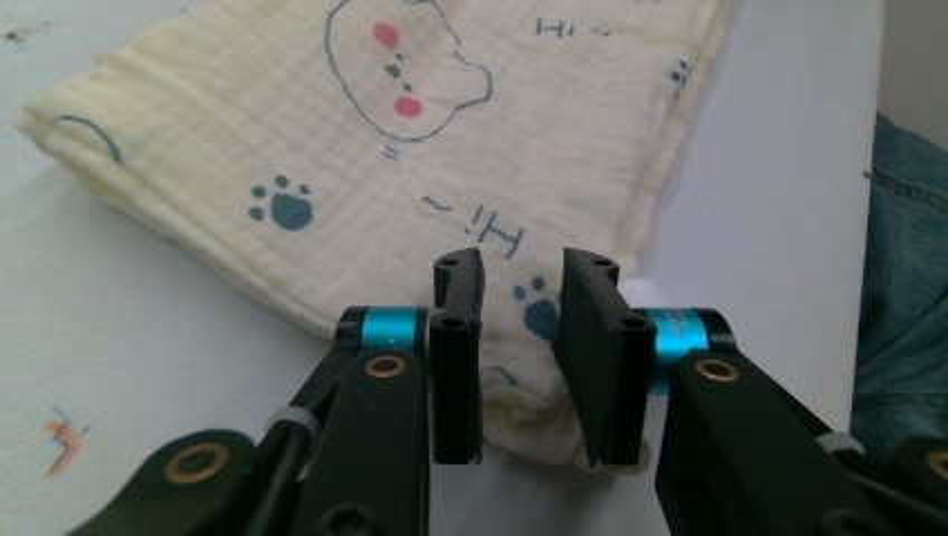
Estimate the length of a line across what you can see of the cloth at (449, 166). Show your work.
Real span ≈ 14.6 cm
Edges: (114, 52), (645, 234)
Span in the image = √((645 - 114)² + (234 - 52)²) = 561 px
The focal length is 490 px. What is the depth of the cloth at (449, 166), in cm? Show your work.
Distance from the camera = focal length × real span / span in the image = 490 × 14.6 / 561 = 12.8 cm
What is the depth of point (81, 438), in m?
0.094
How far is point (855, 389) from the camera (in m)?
0.234
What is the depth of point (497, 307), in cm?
10.1
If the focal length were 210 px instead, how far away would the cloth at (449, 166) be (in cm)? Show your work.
Distance from the camera = focal length × real span / span in the image = 210 × 14.6 / 561 = 5.5 cm
